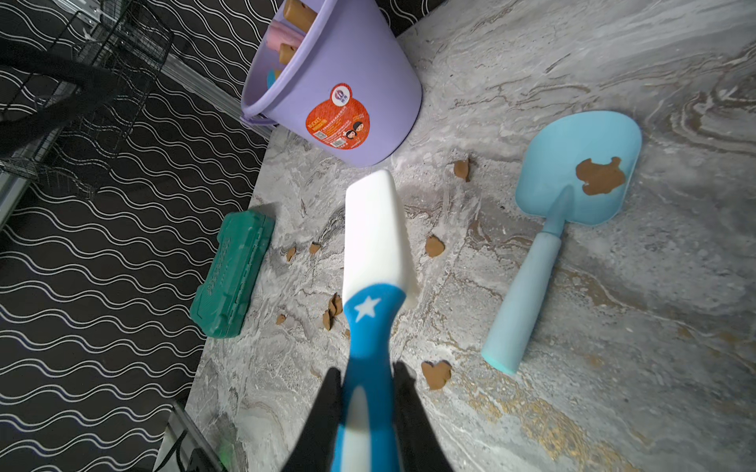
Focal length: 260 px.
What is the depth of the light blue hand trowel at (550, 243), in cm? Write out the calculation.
Real size ≈ 20.6 cm
Edges: (506, 373), (597, 111)
Size in the image = sqrt((597 - 506)^2 + (373 - 111)^2) = 277 px
Depth = focal length * real size / size in the image = 260 * 20.6 / 277 = 19.3 cm
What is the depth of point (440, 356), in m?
0.247
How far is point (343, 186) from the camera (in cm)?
44.6
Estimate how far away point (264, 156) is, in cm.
77.0
